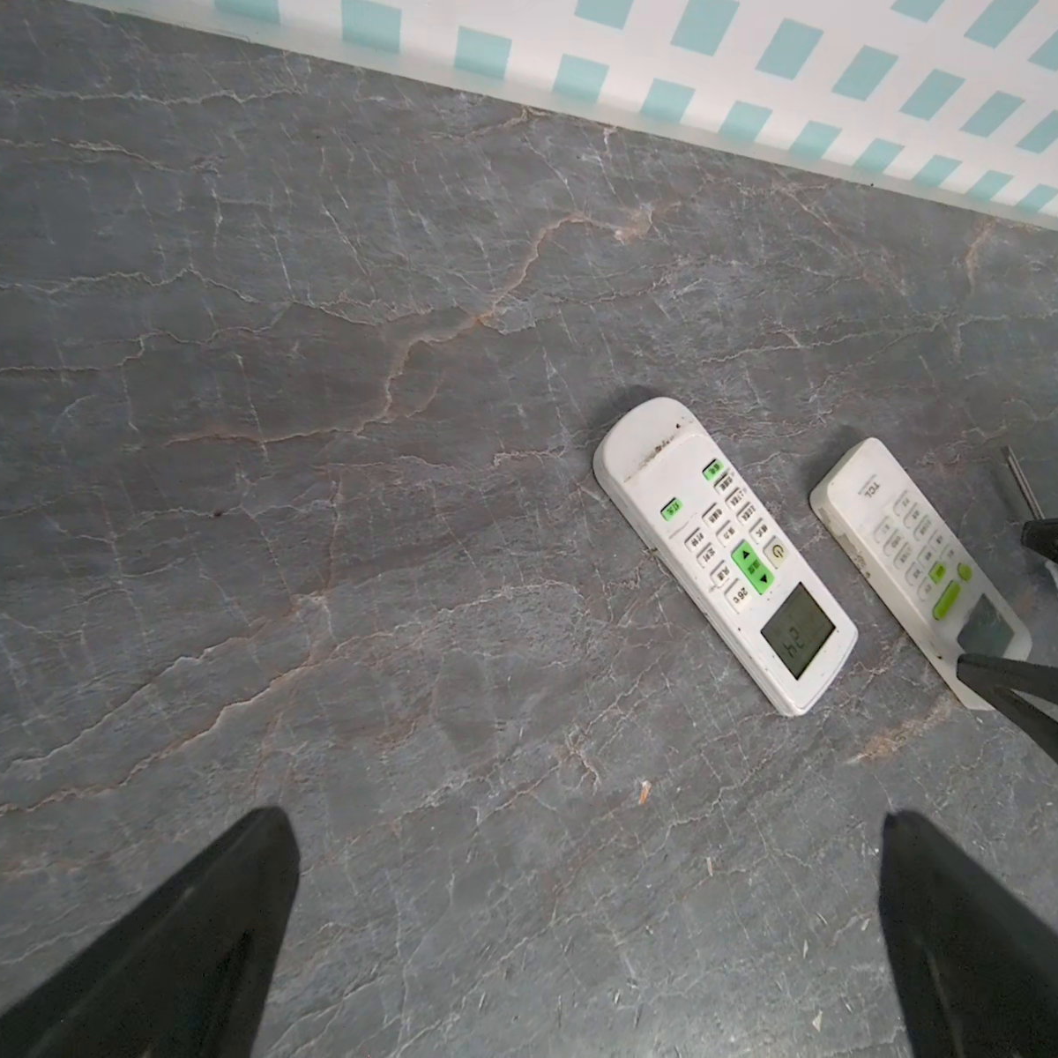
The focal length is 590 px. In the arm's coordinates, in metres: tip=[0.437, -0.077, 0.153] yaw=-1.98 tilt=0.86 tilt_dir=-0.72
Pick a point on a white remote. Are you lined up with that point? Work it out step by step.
White remote: at (689, 504)
Where the gripper would land if lowered straight down: (444, 789)
Offset right in the image: about 0.099 m
Offset up in the image: about 0.109 m
Image right, in the arm's axes = (cos(yaw), sin(yaw)) = (cos(-1.98), sin(-1.98)) = (-0.398, -0.917)
Image up, in the arm's axes = (-sin(yaw), cos(yaw)) = (0.917, -0.398)
Move = offset right * image right + offset up * image up = 0.099 * (-0.398, -0.917) + 0.109 * (0.917, -0.398) = (0.061, -0.134) m
New position = tip + move = (0.437, -0.077) + (0.061, -0.134) = (0.498, -0.211) m
Distance to move = sqrt(0.061^2 + (-0.134)^2) = 0.147 m
Lined up (within 0.02 m)? 0.147 >= 0.02, so no
